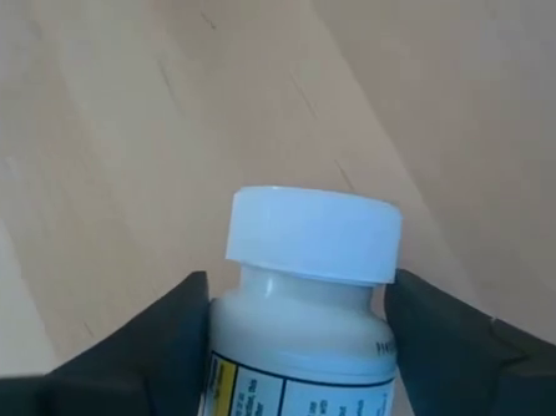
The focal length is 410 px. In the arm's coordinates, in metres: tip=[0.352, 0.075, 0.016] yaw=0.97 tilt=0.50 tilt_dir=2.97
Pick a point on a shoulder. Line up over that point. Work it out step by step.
Shoulder: at (297, 316)
Where the gripper would land: (298, 293)
Error right in the picture ≈ 0.002 m
Error up in the picture ≈ -0.003 m
Picture right, in the arm's axes = (cos(yaw), sin(yaw)) = (cos(0.97), sin(0.97)) = (0.565, 0.825)
Picture up, in the arm's axes = (-sin(yaw), cos(yaw)) = (-0.825, 0.565)
Move = error right × picture right + error up × picture up = 0.002 × (0.565, 0.825) + (-0.003) × (-0.825, 0.565) = (0.004, 0.000) m
New position = tip + move = (0.352, 0.075) + (0.004, 0.000) = (0.356, 0.075) m
Distance to move = √(0.004² + 0.000²) = 0.004 m
Already lined up (within 0.02 m)? 0.004 < 0.02, so yes
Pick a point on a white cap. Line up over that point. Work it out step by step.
White cap: at (313, 234)
Where the gripper would land: (298, 293)
Error right in the picture ≈ 0.006 m
Error up in the picture ≈ 0.014 m
Picture right, in the arm's axes = (cos(yaw), sin(yaw)) = (cos(0.97), sin(0.97)) = (0.565, 0.825)
Picture up, in the arm's axes = (-sin(yaw), cos(yaw)) = (-0.825, 0.565)
Move = error right × picture right + error up × picture up = 0.006 × (0.565, 0.825) + 0.014 × (-0.825, 0.565) = (-0.008, 0.013) m
New position = tip + move = (0.352, 0.075) + (-0.008, 0.013) = (0.344, 0.088) m
Distance to move = √((-0.008)² + 0.013²) = 0.015 m
Already lined up (within 0.02 m)? 0.015 < 0.02, so yes
